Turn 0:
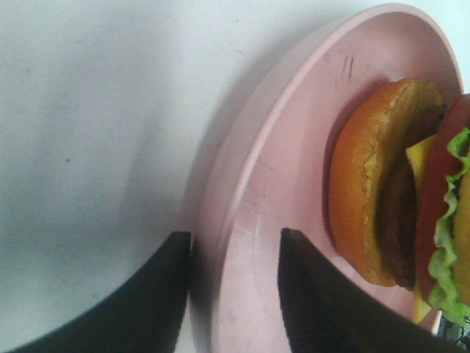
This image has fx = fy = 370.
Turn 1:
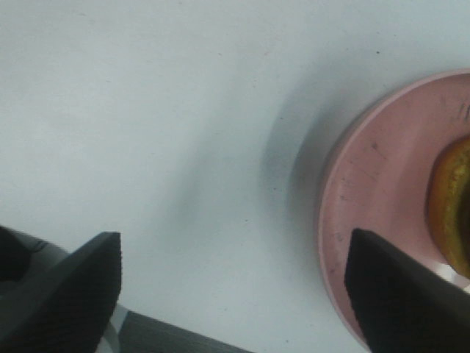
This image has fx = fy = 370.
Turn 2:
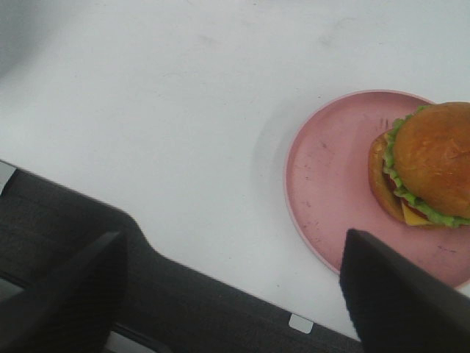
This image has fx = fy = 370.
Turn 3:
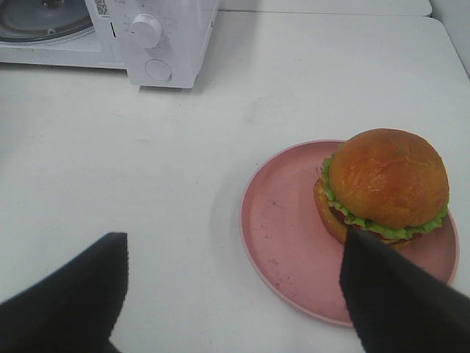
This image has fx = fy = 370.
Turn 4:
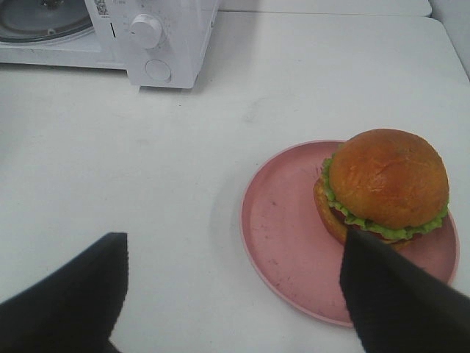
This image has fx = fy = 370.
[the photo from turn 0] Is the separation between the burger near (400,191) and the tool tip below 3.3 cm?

no

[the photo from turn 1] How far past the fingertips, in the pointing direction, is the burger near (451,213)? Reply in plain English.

The approach-axis offset between the TCP and the burger near (451,213) is 10.9 cm.

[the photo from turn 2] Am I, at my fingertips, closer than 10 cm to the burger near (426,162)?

no

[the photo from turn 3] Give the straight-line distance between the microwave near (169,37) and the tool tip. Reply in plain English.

Measured at the fingertips, my distance to the microwave near (169,37) is 40.2 cm.

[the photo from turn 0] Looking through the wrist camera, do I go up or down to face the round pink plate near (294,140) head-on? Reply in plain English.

In the camera picture, the jaws need to travel toward the round pink plate near (294,140) by going up.

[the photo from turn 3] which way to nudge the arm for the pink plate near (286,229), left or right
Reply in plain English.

To center on the pink plate near (286,229), the arm must translate right.

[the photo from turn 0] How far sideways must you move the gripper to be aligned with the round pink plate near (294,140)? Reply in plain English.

Relative to the jaws, the side-to-side position of the round pink plate near (294,140) is 2.6 cm right.

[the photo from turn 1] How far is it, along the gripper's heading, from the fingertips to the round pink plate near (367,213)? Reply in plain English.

The remaining forward travel before the fingers are even with the round pink plate near (367,213) is 12.7 cm.

